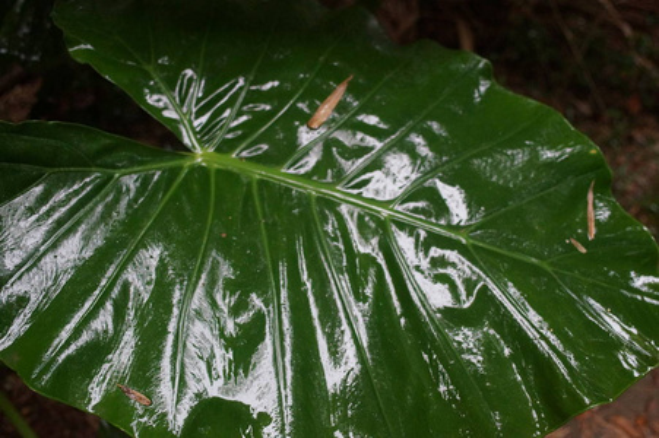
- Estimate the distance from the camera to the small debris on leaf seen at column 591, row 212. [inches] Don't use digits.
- thirty-one inches
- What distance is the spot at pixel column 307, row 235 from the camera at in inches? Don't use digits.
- thirty-one inches
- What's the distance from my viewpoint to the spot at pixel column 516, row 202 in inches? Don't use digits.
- thirty-one inches
